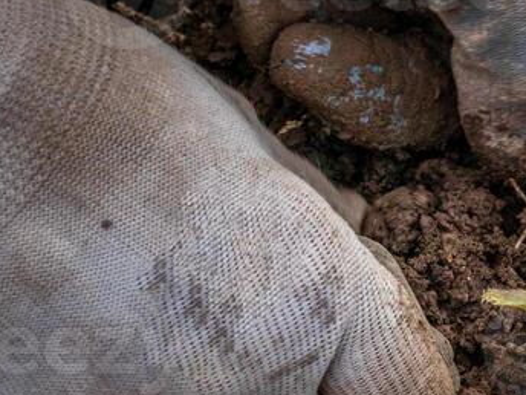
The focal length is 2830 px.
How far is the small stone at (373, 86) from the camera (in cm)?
61.1
